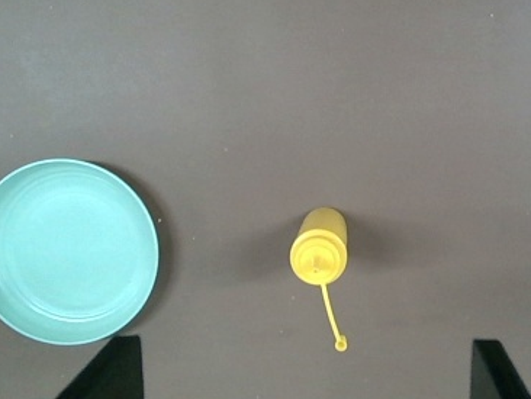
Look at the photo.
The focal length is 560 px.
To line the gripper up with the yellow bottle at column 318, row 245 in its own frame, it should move 1 centimeter left and 5 centimeters down.
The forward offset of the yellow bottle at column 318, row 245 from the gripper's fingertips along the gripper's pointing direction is 29 centimeters.
